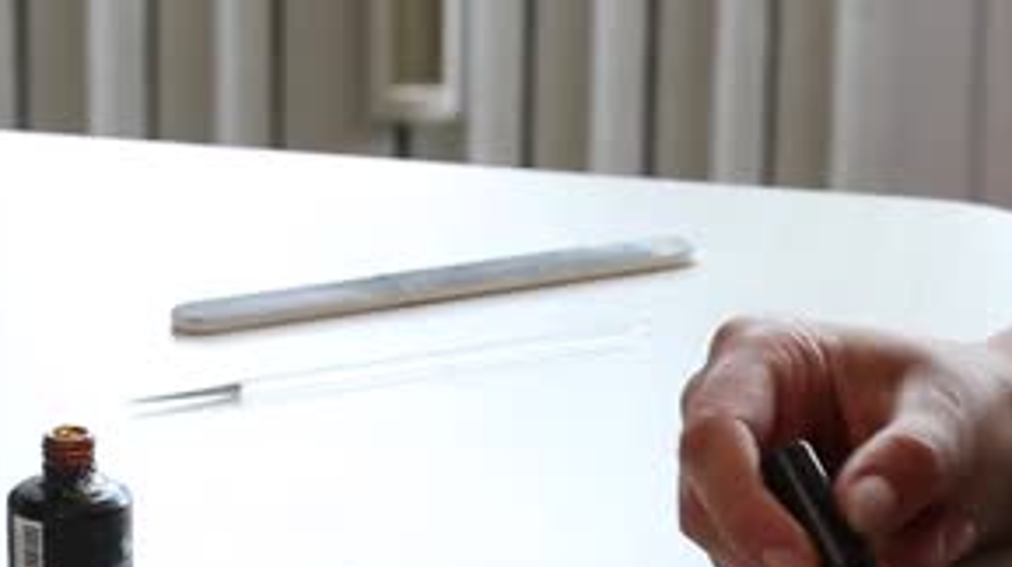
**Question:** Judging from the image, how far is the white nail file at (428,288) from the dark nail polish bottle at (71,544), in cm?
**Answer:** 33.7 centimeters

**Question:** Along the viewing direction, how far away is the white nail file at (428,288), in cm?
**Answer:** 168.4 centimeters

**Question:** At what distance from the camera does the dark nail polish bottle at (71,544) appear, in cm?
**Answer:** 136.5 centimeters

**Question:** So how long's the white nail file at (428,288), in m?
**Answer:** 0.172 meters

